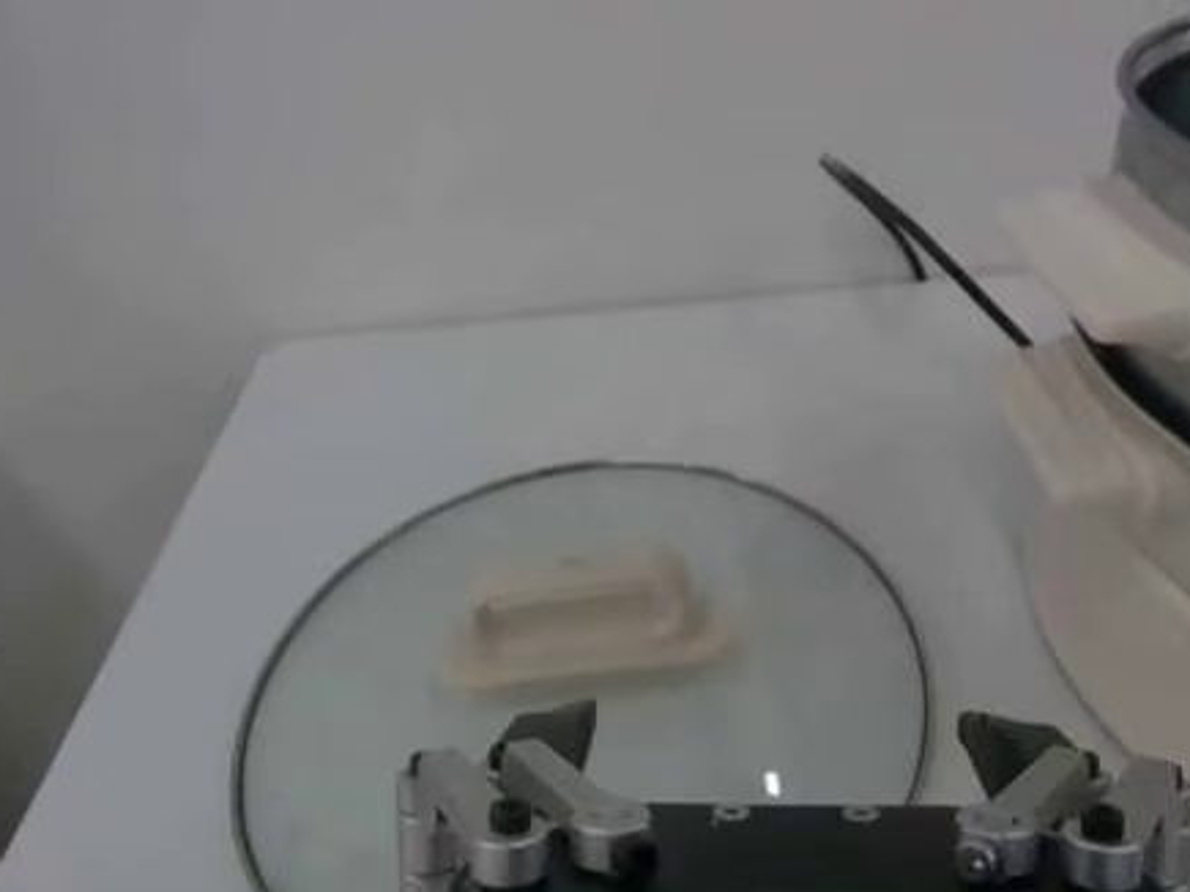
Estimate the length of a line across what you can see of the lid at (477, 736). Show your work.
Actual size: about 27.9 cm
Opposite edges: (238, 840), (873, 565)
Size in the image = sqrt((873 - 238)^2 + (840 - 565)^2) = 692 px
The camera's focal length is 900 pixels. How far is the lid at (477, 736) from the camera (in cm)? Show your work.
Depth = focal length * actual size / size in the image = 900 * 27.9 / 692 = 36.3 cm
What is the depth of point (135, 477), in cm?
62.6
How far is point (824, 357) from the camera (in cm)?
55.6
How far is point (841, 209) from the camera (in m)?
0.590
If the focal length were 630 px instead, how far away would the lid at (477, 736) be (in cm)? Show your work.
Depth = focal length * actual size / size in the image = 630 * 27.9 / 692 = 25.4 cm
